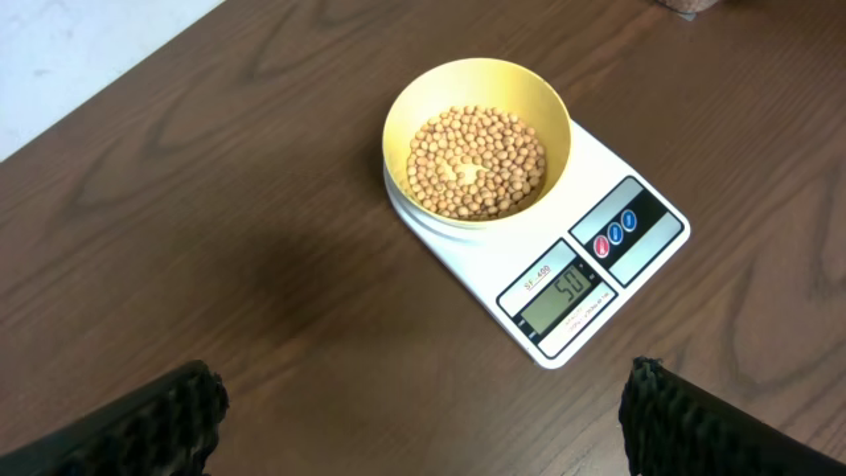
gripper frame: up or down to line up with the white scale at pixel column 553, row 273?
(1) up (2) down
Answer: 2
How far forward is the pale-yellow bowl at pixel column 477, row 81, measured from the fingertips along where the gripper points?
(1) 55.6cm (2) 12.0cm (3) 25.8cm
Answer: 3
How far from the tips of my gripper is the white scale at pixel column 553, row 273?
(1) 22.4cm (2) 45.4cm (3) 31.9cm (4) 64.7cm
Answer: 1
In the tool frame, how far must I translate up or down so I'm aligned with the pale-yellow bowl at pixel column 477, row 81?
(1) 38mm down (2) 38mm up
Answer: 2
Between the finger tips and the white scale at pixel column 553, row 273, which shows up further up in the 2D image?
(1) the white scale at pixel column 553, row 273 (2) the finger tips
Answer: 1
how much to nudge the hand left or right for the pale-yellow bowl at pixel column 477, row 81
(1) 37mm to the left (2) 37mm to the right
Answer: 2
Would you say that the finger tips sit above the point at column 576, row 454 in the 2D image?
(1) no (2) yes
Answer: 2
